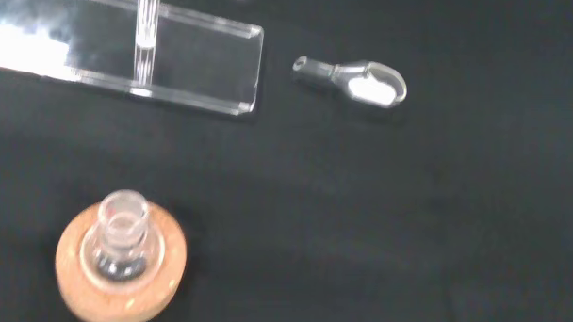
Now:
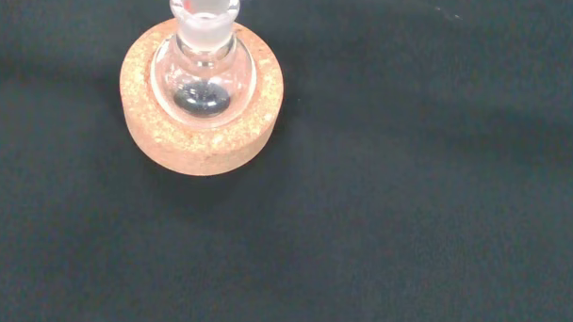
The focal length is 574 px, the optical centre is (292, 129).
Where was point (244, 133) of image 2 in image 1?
[151, 297]
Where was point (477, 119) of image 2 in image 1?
[342, 274]
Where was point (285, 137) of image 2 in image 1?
[188, 293]
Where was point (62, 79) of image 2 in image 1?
[10, 248]
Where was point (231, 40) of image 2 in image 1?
[142, 233]
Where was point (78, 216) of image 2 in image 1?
out of view
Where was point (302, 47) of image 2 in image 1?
[208, 215]
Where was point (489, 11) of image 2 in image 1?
[357, 183]
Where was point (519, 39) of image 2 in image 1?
[379, 206]
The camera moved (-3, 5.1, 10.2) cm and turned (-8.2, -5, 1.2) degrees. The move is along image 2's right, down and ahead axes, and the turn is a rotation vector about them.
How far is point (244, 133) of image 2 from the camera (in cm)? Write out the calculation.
Match in image 1: (151, 297)
Lens distortion: small
Without the rotation = (151, 297) rotated by (8.2, 5, -1.2) degrees = (209, 211)
Disparity in y = 211 - 133 = 78 px
Pixels from centre = 211 - 129 = 82 px
Depth = (focal length × move down - pixels from centre × move ahead) / disparity = (574 × 5.1 - 82 × 10.2) / 78 = (2927.4 - 836.4) / 78 = 2091 / 78 = 26.8 cm
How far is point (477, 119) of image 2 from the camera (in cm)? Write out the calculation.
Match in image 1: (342, 274)
Lens distortion: small
Without the rotation = (342, 274) rotated by (8.2, 5, -1.2) degrees = (393, 189)
Disparity in x = 393 - 477 = -84 px
Pixels from centre = 393 - 292 = 101 px
Depth = (focal length × move right - pixels from centre × move ahead) / disparity = (574 × (-3) - 101 × 10.2) / (-84) = (-1722 - 1030.2) / (-84) = -2752.2 / (-84) = 32.8 cm
